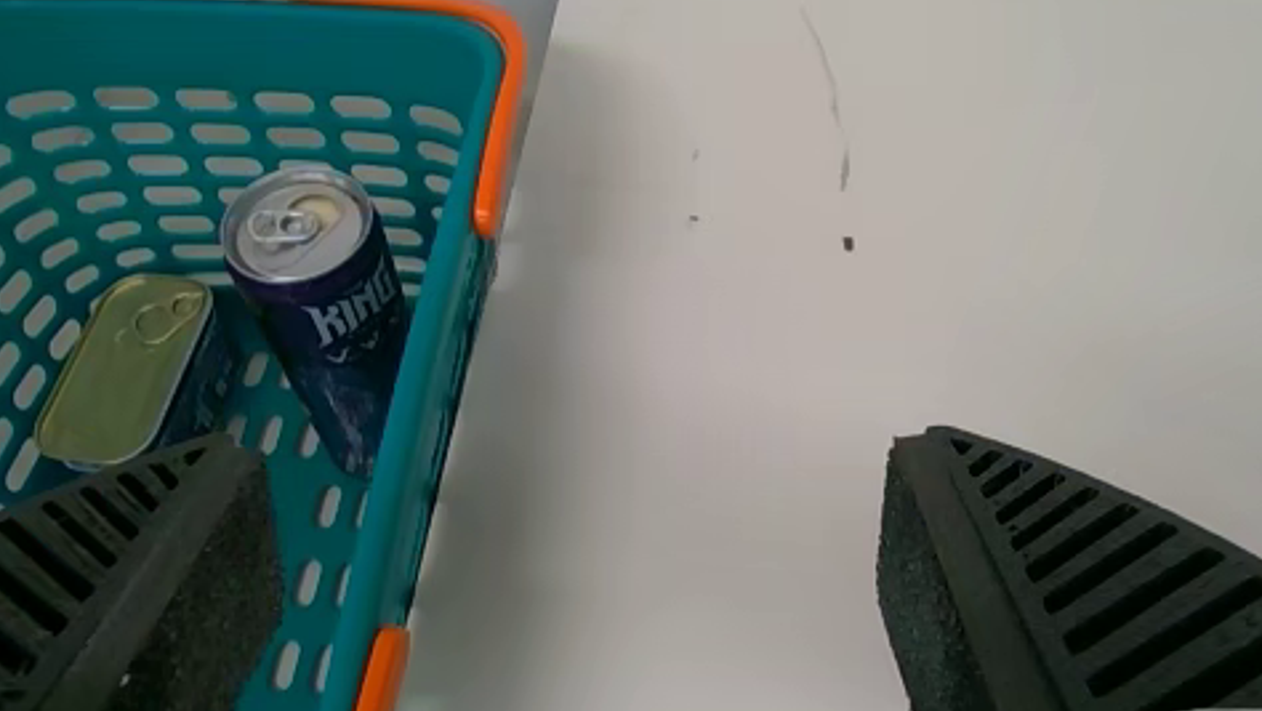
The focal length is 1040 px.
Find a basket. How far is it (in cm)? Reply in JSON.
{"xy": [19, 142], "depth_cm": 44.2}
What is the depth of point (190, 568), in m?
0.09
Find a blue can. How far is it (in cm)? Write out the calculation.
Position in the image: (310, 256)
Endpoints: (273, 348), (397, 281)
Span in the image = √((397 - 273)² + (348 - 281)²) = 141 px
Real span ≈ 5.3 cm
Distance = focal length · real span / span in the image = 1040 · 5.3 / 141 = 39.1 cm
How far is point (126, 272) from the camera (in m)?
0.51
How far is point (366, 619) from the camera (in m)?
0.24
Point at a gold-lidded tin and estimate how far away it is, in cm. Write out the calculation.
Position in the image: (150, 368)
Endpoints: (75, 345), (218, 417)
Span in the image = √((218 - 75)² + (417 - 345)²) = 160 px
Real span ≈ 7.1 cm
Distance = focal length · real span / span in the image = 1040 · 7.1 / 160 = 46.1 cm
